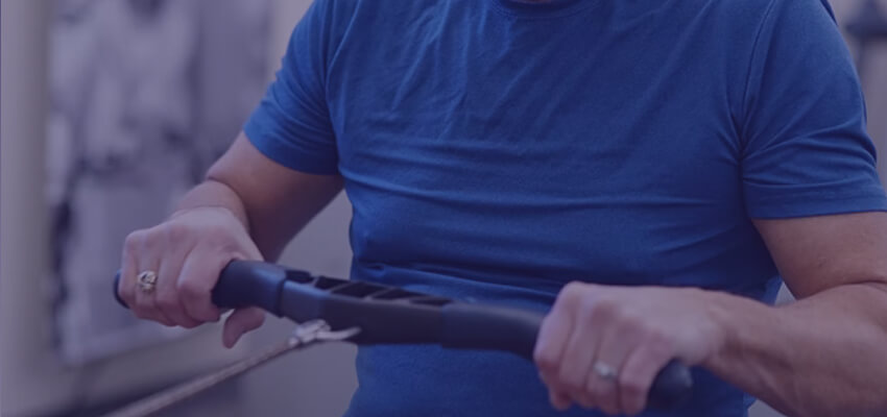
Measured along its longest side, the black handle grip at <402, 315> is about 0.47 meters.
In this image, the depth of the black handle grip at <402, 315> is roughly 1.29 meters.
